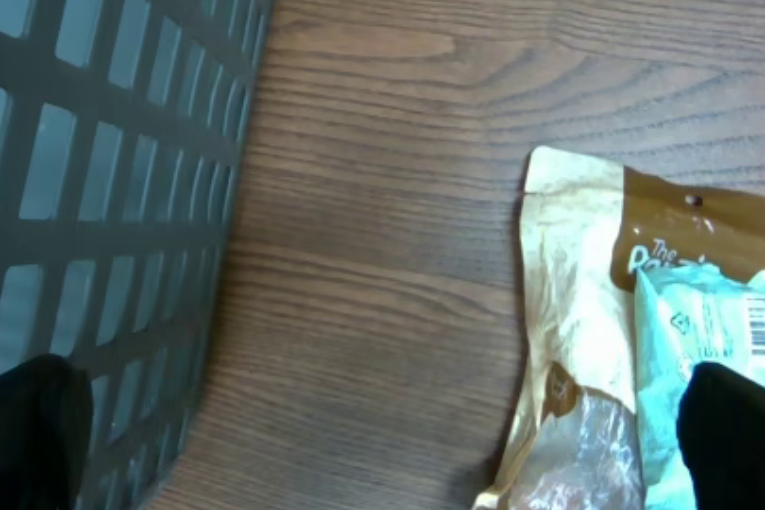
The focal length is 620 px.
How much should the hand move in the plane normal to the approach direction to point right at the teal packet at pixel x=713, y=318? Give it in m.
To center the teal packet at pixel x=713, y=318 on the tool axis, the gripper moves 0.138m right and 0.088m down.
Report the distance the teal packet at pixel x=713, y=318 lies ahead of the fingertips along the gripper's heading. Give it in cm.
Measured along the approach axis, the fingertips are short of the teal packet at pixel x=713, y=318 by 12.5cm.
